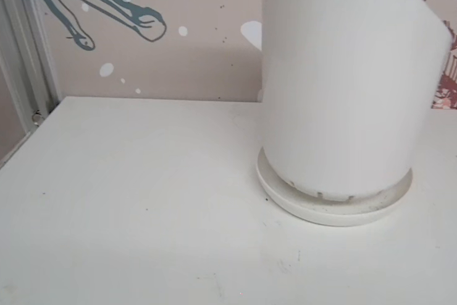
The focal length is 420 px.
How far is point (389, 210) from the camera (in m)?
0.30
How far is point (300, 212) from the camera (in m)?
0.28
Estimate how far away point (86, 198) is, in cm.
32.3
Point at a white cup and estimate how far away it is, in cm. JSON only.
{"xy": [356, 42], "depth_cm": 20.6}
